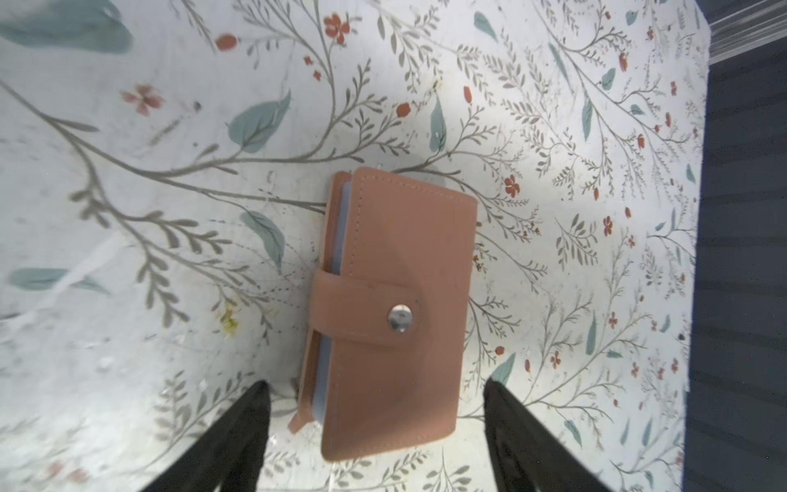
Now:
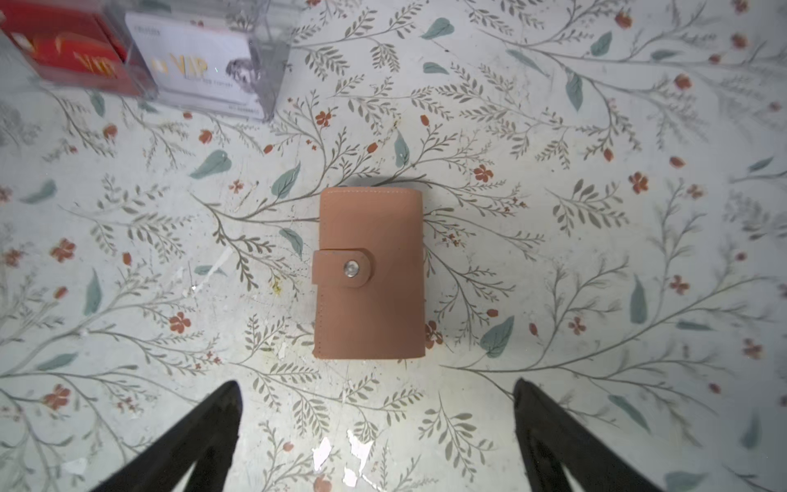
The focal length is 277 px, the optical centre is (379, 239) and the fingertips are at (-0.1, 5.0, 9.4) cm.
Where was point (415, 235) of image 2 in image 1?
[468, 266]
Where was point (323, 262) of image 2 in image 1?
[349, 298]
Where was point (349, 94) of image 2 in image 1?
[381, 7]
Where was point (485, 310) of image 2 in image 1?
[494, 348]
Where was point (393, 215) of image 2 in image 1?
[452, 233]
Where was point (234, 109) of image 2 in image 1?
out of view
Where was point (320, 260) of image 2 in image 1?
[343, 294]
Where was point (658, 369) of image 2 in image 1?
[593, 393]
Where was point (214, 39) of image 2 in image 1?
out of view
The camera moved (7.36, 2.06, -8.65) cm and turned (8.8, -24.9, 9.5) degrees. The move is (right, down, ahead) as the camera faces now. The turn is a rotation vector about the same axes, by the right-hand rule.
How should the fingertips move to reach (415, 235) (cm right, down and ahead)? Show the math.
Match in image 1: (468, 266)
Lens distortion: small
Corrected for the turn = (468, 266) rotated by (-8.8, 24.9, -9.5) degrees = (649, 293)
Disparity in x = 649 - 415 = 234 px
Pixels from centre = 649 - 379 = 270 px
Depth = (focal length · move right - pixels from centre · move ahead) / disparity = (277 · 7.36 - 270 · (-8.65)) / 234 = (2038.72 - (-2335.5)) / 234 = 4374.22 / 234 = 18.7 cm
Right of the camera = (x - centre x) · depth / focal length = (415 - 379) · 18.7 / 277 = 2.4 cm
Down from the camera = (y - centre y) · depth / focal length = (235 - 239) · 18.7 / 277 = -0.3 cm
From the fingertips = (right, down, depth) - fingertips = (2.4, -0.3, 18.7) - (-0.1, 5.0, 9.4) = (2.5, -5.3, 9.3) cm
Is that point where the fingertips would close? no
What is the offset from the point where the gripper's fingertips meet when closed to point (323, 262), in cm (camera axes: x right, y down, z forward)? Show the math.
Match in image 1: (349, 298)
Lens distortion: small
Corrected for the turn = (349, 298) rotated by (-8.8, 24.9, -9.5) degrees = (490, 344)
Disparity in x = 490 - 323 = 167 px
Pixels from centre = 490 - 379 = 111 px
Depth = (focal length · move right - pixels from centre · move ahead) / disparity = (277 · 7.36 - 111 · (-8.65)) / 167 = (2038.72 - (-960.15)) / 167 = 2998.87 / 167 = 18.0 cm
Right of the camera ≈ -3.6 cm
Down from the camera ≈ 1.3 cm
From the fingertips = (right, down, depth) - fingertips = (-3.6, 1.3, 18.0) - (-0.1, 5.0, 9.4) = (-3.5, -3.7, 8.6) cm
Is that point where the fingertips would close? no
